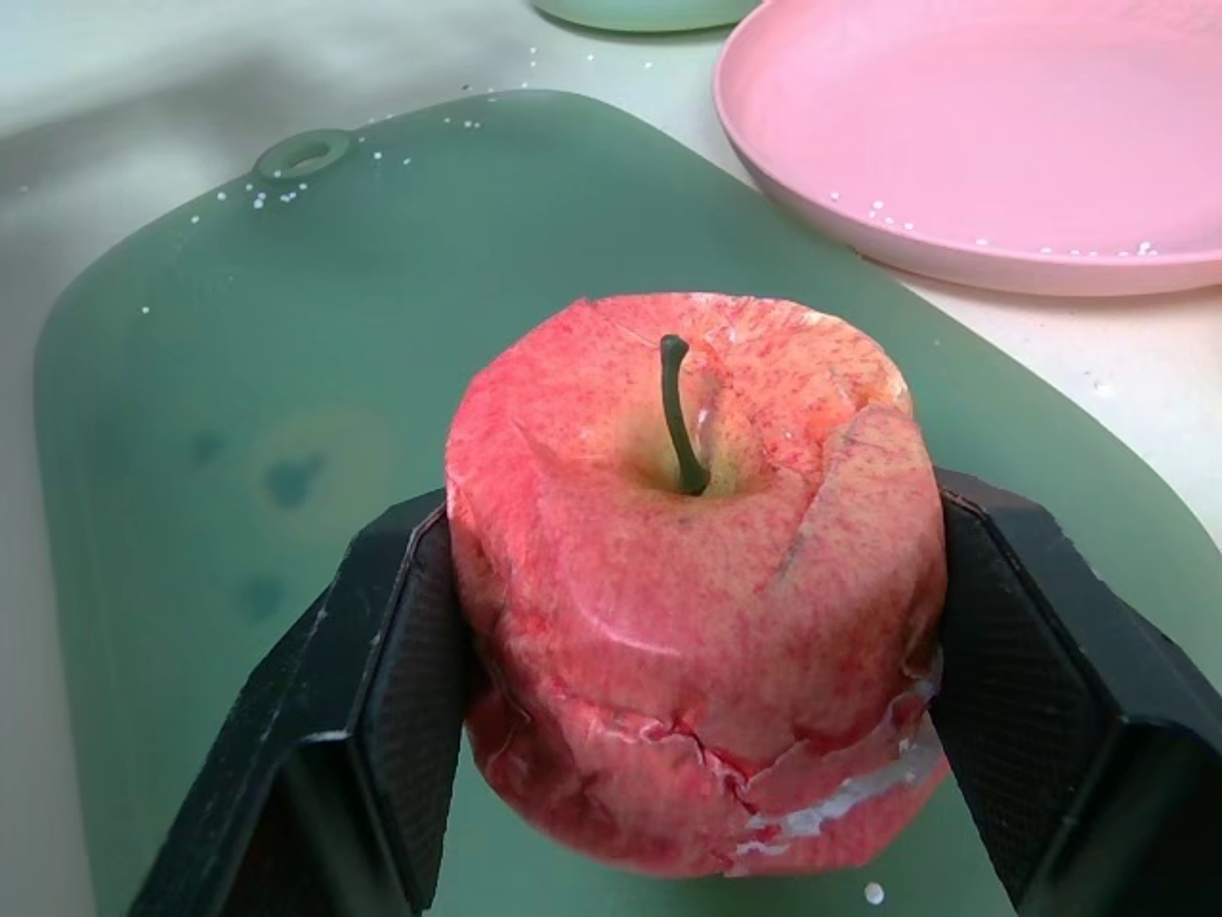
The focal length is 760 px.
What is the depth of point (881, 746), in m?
0.08
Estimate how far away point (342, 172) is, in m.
0.28
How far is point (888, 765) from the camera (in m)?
0.08
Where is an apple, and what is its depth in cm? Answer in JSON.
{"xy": [694, 505], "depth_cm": 7.5}
